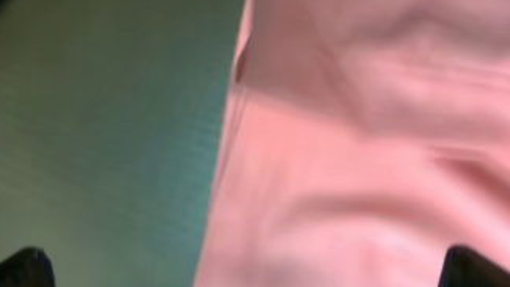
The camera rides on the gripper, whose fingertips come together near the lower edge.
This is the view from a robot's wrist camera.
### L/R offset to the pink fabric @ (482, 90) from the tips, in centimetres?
8.1 right

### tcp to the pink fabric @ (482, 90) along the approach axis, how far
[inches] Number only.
3.1

